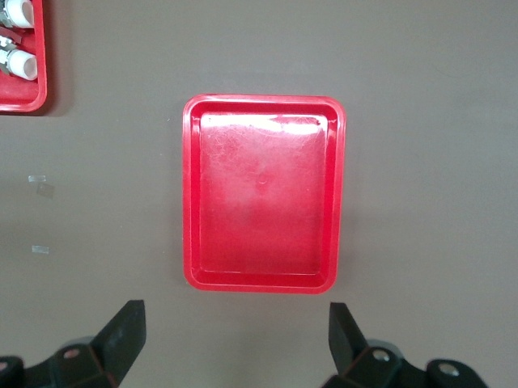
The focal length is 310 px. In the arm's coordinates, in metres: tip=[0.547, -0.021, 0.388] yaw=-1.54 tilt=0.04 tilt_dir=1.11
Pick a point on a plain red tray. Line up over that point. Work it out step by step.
Plain red tray: pixel (264, 203)
Going straight down, the gripper lands at: (259, 207)
Error right in the image ≈ 0.008 m
Error up in the image ≈ 0.007 m
Image right, in the arm's axes = (cos(yaw), sin(yaw)) = (cos(-1.54), sin(-1.54)) = (0.031, -1.000)
Image up, in the arm's axes = (-sin(yaw), cos(yaw)) = (1.000, 0.031)
Move = error right · image right + error up · image up = 0.008 · (0.031, -1.000) + 0.007 · (1.000, 0.031) = (0.007, -0.008) m
Goal = tip + move = (0.547, -0.021) + (0.007, -0.008) = (0.554, -0.029) m
Distance to move = √(0.007² + (-0.008)²) = 0.011 m
Lined up before moving (within 0.02 m)? 0.011 < 0.02, so yes
